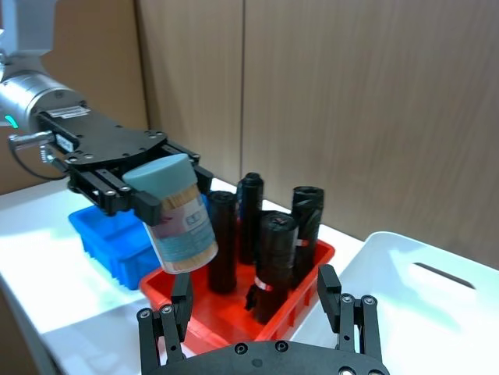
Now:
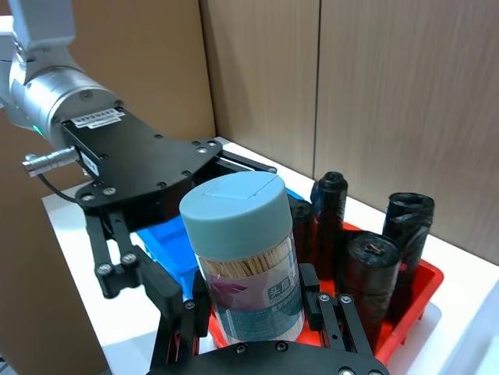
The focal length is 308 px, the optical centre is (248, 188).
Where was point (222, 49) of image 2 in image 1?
[159, 70]
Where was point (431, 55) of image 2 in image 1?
[325, 88]
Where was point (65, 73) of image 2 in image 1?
[37, 76]
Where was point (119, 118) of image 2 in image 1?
[86, 112]
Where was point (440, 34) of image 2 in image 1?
[329, 73]
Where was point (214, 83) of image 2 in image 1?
[150, 101]
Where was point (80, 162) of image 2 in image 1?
[54, 144]
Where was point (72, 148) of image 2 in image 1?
[49, 131]
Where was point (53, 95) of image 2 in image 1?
[30, 93]
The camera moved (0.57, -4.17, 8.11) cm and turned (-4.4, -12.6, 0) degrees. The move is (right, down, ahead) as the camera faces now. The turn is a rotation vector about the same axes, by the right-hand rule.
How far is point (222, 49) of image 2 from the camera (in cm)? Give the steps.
Same point in image 1: (159, 70)
Lens distortion: small
Corrected for the turn = (159, 70) rotated by (4.4, 12.6, 0) degrees = (227, 47)
Parallax in x = 227 - 222 = 5 px, too small to triangulate
Estimated depth: about 78.9 cm
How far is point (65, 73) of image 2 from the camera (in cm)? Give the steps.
Same point in image 1: (37, 76)
Lens distortion: small
Corrected for the turn = (37, 76) rotated by (4.4, 12.6, 0) degrees = (120, 63)
Parallax in x = 120 - 65 = 55 px
Pixels from centre = 120 - 248 = -128 px
Depth = (focal length * move right - pixels from centre * move ahead) / parallax = (308 * 0.57 - (-128) * 8.11) / 55 = (175.56 - (-1038.08)) / 55 = 1213.64 / 55 = 22.1 cm
